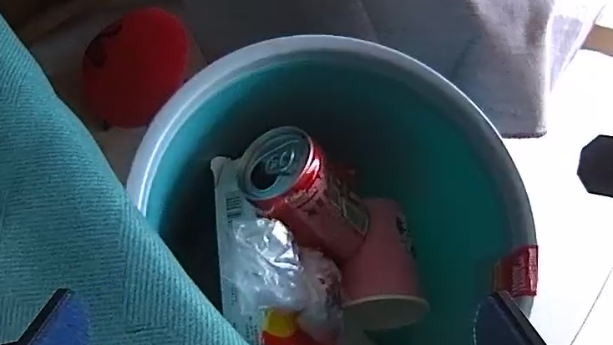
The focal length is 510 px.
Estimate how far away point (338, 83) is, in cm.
32.7
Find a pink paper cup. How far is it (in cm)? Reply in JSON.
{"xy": [383, 297], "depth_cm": 33.3}
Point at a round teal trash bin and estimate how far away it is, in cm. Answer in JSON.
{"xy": [387, 117], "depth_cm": 34.6}
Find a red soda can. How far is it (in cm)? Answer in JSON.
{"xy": [291, 180], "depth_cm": 30.2}
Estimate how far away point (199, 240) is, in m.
0.37
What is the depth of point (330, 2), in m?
0.38
